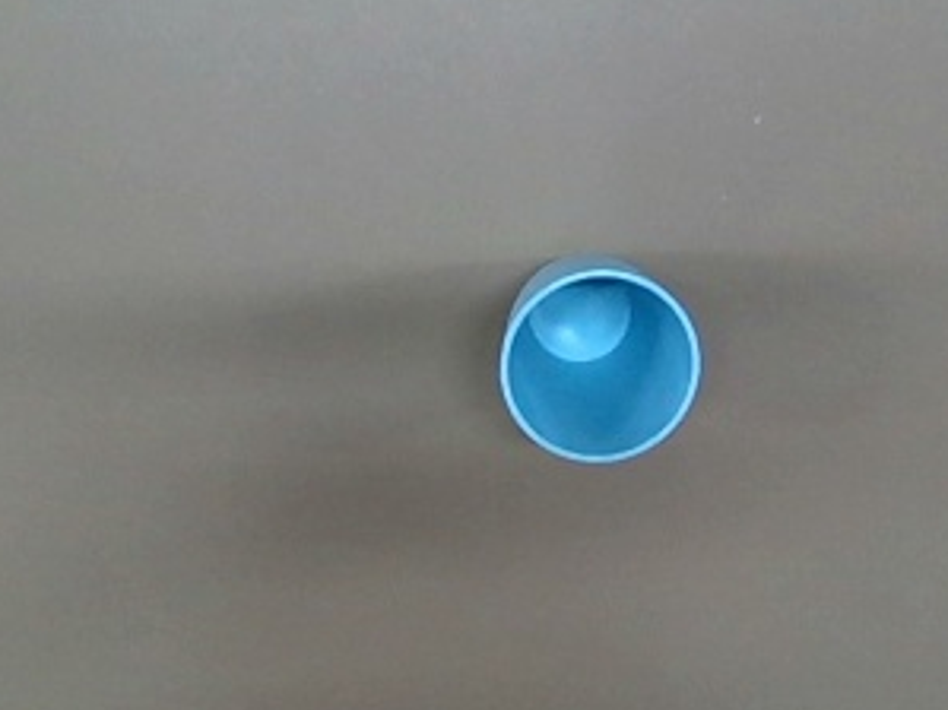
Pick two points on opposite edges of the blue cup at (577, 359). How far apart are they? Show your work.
Actual size ≈ 8.9 cm
Edges: (502, 359), (699, 359)
Size in the image = 699 − 502 = 197 px
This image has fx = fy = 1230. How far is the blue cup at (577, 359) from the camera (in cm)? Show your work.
Distance = focal length × actual size / size in the image = 1230 × 8.9 / 197 = 55.6 cm
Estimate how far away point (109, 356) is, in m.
0.568
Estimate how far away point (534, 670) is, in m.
0.605
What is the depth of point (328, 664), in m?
0.601
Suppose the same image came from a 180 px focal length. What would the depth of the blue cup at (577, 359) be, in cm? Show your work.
Distance = focal length × actual size / size in the image = 180 × 8.9 / 197 = 8.1 cm
